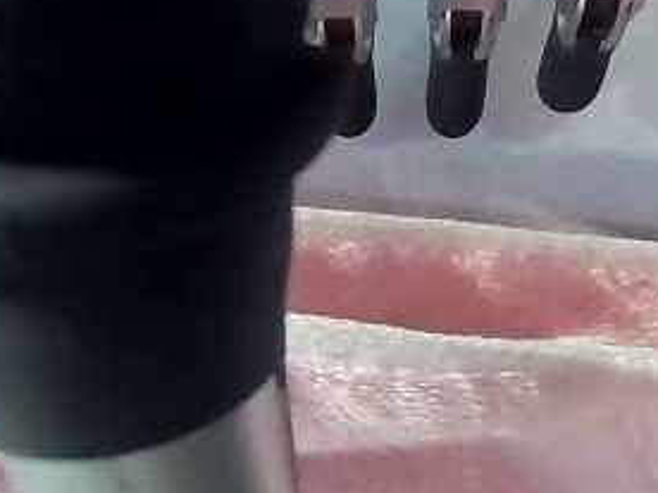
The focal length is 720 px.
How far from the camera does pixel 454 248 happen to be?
179mm

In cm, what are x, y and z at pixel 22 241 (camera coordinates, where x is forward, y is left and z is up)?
(4.9, 2.0, 0.0)

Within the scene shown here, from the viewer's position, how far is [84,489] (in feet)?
0.200

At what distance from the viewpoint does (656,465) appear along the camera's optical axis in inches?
7.30

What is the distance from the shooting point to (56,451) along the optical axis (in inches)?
2.34

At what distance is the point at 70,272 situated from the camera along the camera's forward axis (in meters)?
0.051

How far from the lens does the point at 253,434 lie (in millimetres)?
64

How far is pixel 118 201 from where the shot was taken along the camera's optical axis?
1.94 inches

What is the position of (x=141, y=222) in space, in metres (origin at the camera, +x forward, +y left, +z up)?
(0.050, 0.013, 0.002)

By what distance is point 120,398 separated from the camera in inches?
2.24

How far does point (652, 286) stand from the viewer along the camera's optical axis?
0.181 metres

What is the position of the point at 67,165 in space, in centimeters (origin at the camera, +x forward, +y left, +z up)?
(4.8, 1.7, 0.5)

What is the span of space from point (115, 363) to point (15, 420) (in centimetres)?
1.1
